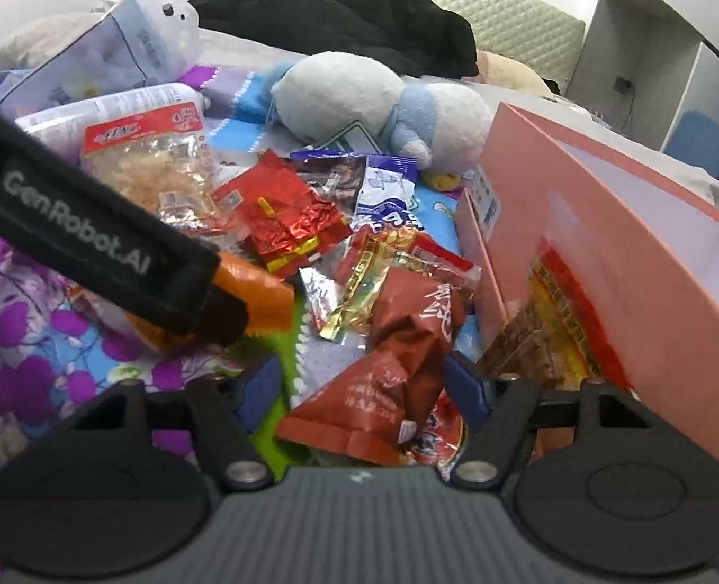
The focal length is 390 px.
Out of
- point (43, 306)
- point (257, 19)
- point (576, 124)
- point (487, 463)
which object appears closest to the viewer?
point (487, 463)

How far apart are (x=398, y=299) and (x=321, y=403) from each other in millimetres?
70

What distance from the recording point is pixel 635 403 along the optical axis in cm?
7.1

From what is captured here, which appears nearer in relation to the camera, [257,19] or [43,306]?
[43,306]

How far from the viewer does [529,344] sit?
162 millimetres

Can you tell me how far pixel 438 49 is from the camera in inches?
28.93

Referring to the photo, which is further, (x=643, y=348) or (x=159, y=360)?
(x=159, y=360)

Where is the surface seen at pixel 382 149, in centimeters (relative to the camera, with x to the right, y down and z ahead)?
(2.2, -13.7, 36.2)

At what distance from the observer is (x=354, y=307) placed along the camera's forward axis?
0.703 feet

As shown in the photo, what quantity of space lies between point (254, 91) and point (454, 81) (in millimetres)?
561

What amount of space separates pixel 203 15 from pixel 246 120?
370 mm

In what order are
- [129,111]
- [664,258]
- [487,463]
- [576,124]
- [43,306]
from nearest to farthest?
[487,463]
[664,258]
[43,306]
[129,111]
[576,124]

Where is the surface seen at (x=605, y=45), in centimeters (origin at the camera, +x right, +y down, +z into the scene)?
(133.0, -129.4, 149.1)

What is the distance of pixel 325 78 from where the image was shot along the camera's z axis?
1.093 ft

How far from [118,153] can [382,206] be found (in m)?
0.211

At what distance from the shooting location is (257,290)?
16.1cm

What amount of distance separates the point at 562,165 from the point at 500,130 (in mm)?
120

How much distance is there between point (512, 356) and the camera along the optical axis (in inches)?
6.73

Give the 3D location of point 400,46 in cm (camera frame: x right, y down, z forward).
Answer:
(8.8, -52.3, 72.1)

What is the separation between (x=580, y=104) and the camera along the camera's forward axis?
171.6cm

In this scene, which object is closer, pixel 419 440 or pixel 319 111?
pixel 419 440

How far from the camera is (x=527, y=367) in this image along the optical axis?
0.155 m
